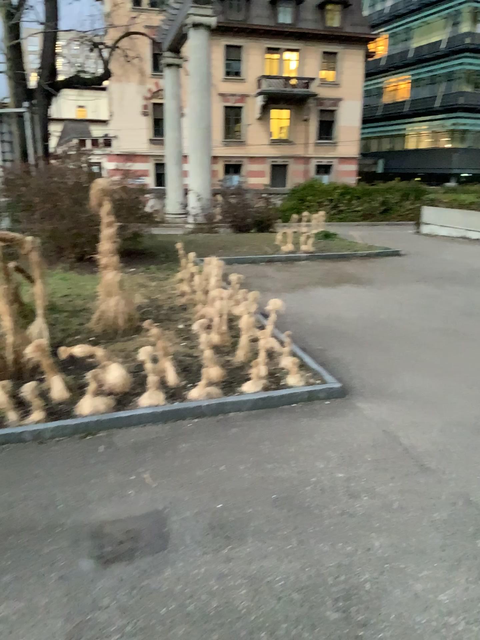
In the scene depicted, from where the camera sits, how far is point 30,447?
2990mm

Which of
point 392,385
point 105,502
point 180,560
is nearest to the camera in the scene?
point 180,560

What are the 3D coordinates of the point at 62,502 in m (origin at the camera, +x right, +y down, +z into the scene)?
(-0.83, 0.89, 2.50)

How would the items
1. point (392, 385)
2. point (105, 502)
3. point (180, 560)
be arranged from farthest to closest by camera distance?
point (392, 385) > point (105, 502) > point (180, 560)

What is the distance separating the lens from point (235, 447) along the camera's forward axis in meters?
2.98

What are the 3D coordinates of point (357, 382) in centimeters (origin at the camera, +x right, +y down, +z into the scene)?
(85, 50, 381)

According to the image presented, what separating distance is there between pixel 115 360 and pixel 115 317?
1.24m

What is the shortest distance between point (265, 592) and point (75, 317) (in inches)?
141

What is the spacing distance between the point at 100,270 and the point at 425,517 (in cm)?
329

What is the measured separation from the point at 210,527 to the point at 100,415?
1.27 meters

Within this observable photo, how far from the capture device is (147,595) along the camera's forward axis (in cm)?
193

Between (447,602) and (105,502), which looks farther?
(105,502)

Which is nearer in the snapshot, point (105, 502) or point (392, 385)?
point (105, 502)

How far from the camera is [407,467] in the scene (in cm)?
271

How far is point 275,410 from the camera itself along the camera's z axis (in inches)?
135

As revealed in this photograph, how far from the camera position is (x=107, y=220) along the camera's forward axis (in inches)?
177

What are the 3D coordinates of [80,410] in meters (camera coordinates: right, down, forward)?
(-1.01, 0.62, 3.38)

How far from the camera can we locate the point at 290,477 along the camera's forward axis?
8.75 feet

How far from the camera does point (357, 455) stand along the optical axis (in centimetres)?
285

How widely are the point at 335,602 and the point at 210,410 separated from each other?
1.66 metres

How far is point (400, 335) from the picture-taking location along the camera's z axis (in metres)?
4.78

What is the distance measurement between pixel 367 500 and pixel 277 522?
0.45 metres
